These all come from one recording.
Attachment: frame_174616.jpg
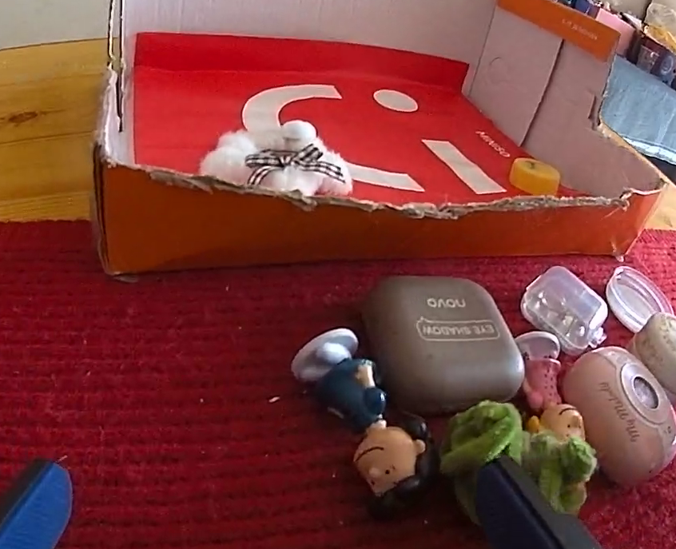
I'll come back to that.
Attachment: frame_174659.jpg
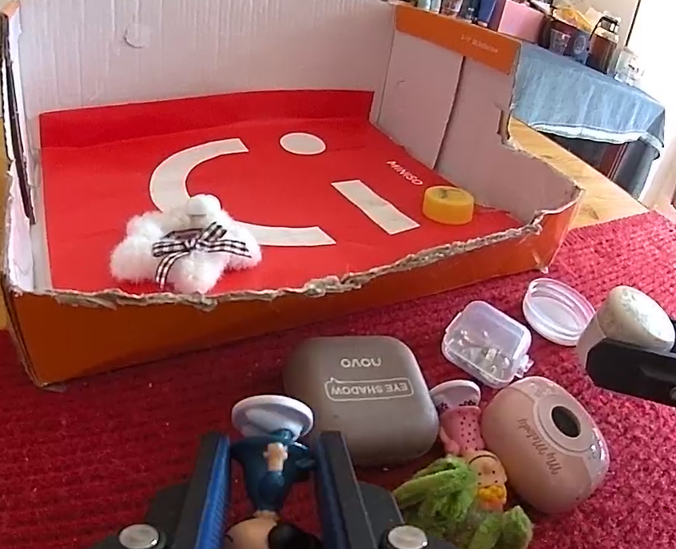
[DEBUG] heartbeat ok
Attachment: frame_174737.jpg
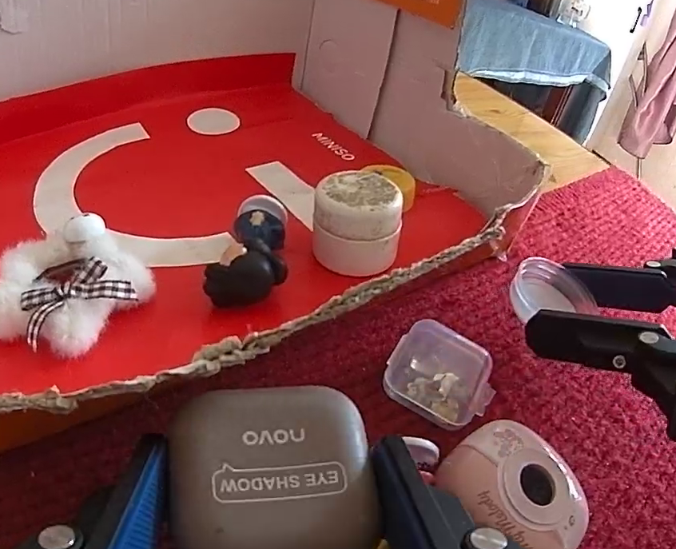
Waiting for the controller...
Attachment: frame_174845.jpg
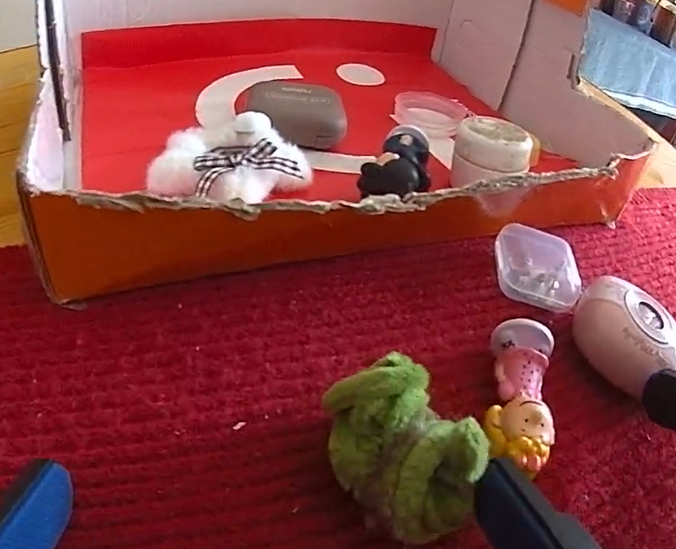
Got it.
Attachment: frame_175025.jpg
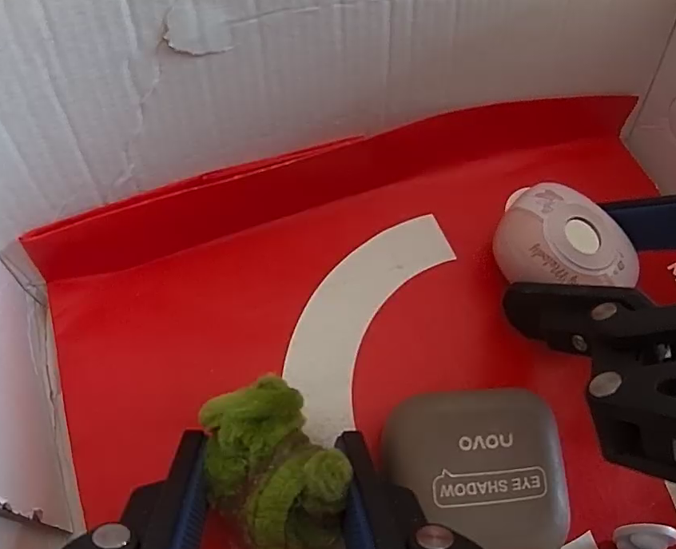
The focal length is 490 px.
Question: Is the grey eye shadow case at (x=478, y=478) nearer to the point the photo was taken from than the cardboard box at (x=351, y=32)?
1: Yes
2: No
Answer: 1: Yes

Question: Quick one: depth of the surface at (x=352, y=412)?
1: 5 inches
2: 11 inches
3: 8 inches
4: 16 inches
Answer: 1: 5 inches

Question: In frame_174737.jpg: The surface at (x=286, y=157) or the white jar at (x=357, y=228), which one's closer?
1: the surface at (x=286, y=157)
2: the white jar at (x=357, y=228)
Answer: 2: the white jar at (x=357, y=228)

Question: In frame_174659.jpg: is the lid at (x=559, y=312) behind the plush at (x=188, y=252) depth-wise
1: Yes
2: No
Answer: 1: Yes

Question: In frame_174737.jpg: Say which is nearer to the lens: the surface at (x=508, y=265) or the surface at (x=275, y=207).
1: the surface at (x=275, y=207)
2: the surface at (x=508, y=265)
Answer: 1: the surface at (x=275, y=207)

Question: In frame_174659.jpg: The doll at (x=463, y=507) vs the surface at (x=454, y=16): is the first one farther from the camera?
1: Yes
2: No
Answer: 2: No

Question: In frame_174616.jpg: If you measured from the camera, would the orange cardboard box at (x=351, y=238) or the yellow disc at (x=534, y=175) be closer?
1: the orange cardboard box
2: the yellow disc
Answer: 1: the orange cardboard box

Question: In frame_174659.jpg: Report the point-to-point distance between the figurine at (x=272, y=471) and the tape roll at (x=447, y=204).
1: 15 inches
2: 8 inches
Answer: 2: 8 inches

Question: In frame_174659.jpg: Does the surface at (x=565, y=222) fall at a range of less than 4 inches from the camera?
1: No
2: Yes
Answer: 1: No

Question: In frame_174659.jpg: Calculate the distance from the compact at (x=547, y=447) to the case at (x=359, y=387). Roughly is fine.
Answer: 3 inches

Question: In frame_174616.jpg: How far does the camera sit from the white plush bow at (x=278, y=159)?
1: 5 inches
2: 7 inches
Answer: 2: 7 inches

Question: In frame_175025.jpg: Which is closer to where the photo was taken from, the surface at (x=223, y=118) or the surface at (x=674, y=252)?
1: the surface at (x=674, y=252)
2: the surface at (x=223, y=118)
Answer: 2: the surface at (x=223, y=118)

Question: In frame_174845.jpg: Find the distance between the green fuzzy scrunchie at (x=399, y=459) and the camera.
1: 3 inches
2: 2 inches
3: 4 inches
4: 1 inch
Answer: 3: 4 inches

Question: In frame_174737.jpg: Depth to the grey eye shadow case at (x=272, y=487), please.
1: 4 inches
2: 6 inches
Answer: 1: 4 inches

